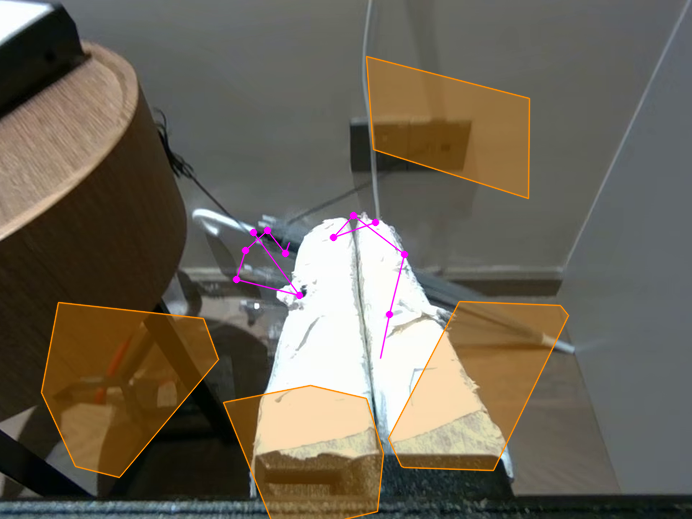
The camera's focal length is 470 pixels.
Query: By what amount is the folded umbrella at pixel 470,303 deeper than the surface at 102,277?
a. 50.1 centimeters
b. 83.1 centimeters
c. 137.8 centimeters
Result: a. 50.1 centimeters
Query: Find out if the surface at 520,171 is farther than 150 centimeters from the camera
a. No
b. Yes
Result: a. No
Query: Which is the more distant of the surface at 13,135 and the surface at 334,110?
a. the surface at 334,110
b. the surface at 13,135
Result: a. the surface at 334,110
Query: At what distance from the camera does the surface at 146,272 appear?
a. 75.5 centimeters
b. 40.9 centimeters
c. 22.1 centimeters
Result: b. 40.9 centimeters
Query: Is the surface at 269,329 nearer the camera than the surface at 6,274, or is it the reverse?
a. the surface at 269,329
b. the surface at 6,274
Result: b. the surface at 6,274
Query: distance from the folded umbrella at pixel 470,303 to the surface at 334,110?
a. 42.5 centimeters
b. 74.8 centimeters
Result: a. 42.5 centimeters
